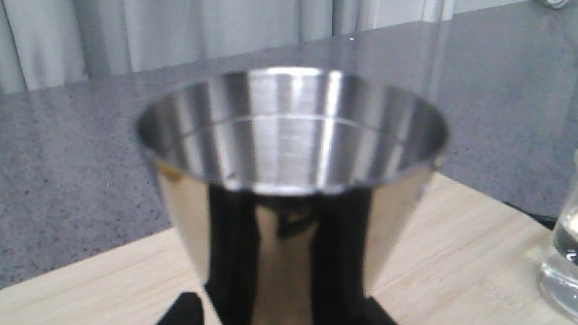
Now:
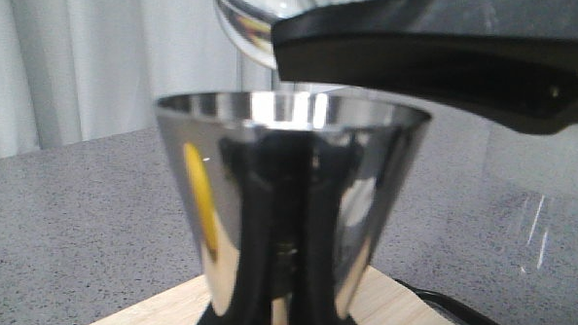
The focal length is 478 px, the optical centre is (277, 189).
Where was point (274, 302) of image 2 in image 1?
moved
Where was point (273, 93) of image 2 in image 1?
moved
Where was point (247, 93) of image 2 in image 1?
moved
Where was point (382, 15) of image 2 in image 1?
moved
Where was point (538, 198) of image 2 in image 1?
out of view
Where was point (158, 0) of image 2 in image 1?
out of view
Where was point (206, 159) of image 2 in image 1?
moved
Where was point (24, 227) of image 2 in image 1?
[71, 149]
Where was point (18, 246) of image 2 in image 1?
[63, 167]
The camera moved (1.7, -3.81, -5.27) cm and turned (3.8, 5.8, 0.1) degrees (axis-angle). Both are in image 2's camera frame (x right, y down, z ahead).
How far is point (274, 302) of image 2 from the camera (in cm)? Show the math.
Match in image 1: it moved, so can't triangulate
Depth ≈ 7.3 cm
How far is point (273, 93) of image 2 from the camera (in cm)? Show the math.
Match in image 1: it moved, so can't triangulate
Depth ≈ 11.4 cm
